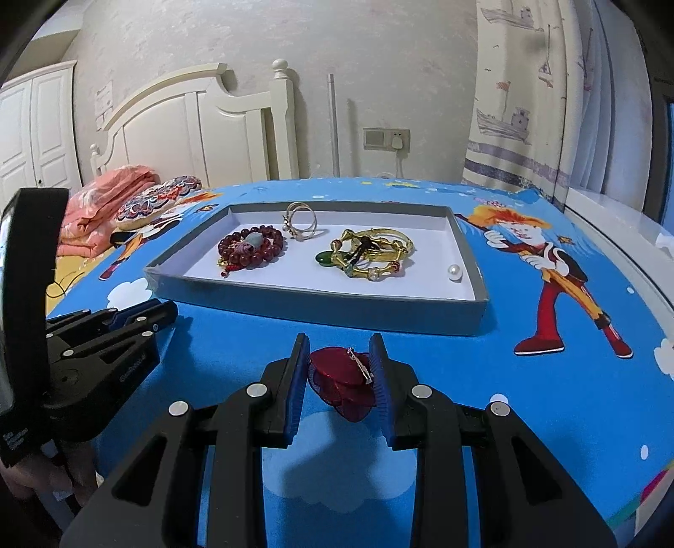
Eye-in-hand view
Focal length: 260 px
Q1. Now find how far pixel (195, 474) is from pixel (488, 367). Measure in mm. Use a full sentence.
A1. Measured in 3D, the distance from pixel (488, 367) to pixel (195, 474) is 164 millimeters.

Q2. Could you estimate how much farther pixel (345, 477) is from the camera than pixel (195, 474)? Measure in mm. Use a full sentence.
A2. The distance from the camera to pixel (345, 477) exceeds that to pixel (195, 474) by 50 millimeters.

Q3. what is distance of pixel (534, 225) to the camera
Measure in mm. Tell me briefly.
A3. Looking through the camera, pixel (534, 225) is about 323 millimeters away.

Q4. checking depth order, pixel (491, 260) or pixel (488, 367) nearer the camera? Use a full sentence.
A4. Comparing pixel (491, 260) with pixel (488, 367), the nearer to the camera is pixel (488, 367).

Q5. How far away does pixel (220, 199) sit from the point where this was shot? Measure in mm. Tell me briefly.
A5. The photo places pixel (220, 199) at a depth of 458 millimeters.

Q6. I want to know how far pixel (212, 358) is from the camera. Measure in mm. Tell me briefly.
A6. The distance between the lens and pixel (212, 358) is 159 millimeters.

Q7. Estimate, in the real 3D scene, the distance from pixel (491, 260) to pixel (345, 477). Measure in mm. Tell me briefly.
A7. distance from pixel (491, 260) to pixel (345, 477) is roughly 244 millimeters

